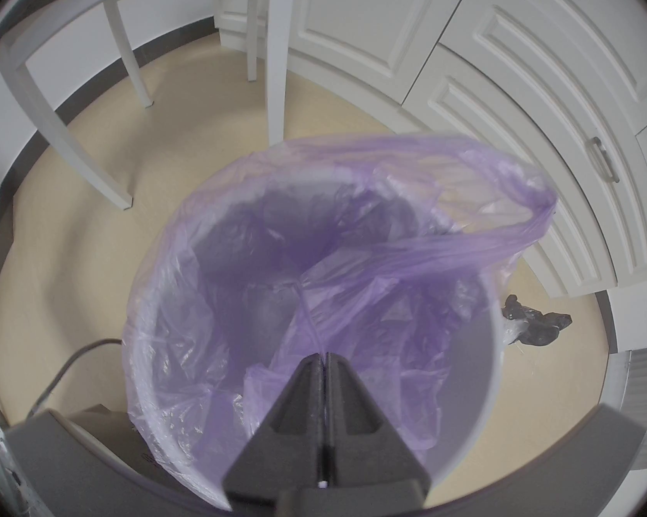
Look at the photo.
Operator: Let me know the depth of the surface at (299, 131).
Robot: 42.7 centimeters.
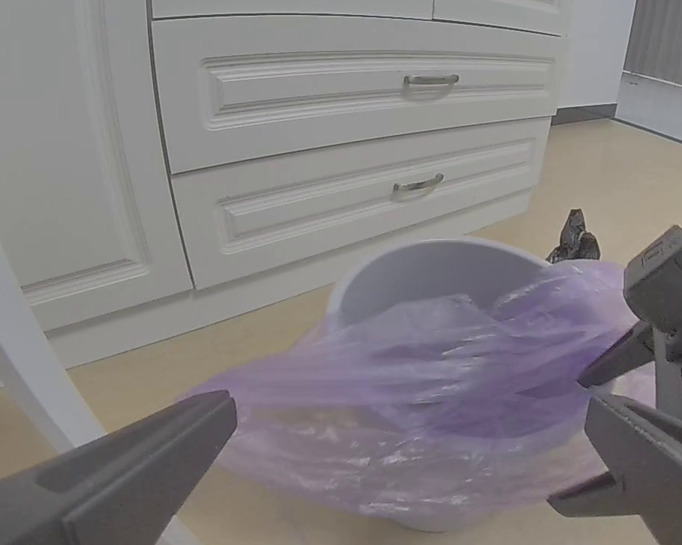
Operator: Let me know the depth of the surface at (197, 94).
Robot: 42.1 centimeters.
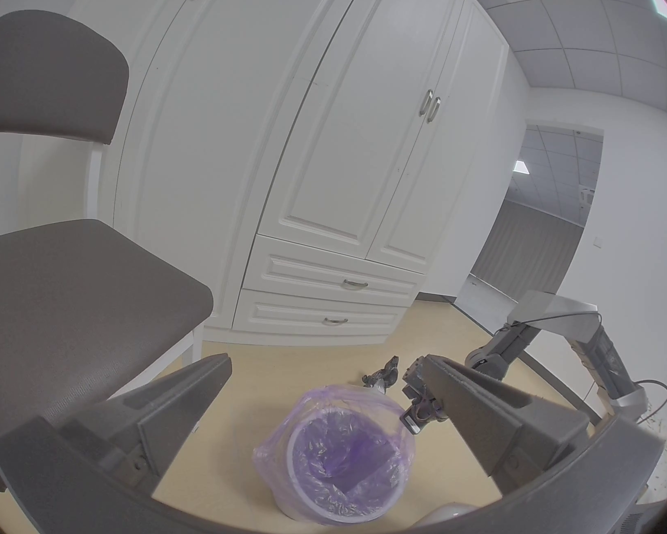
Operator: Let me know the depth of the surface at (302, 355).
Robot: 83.4 centimeters.
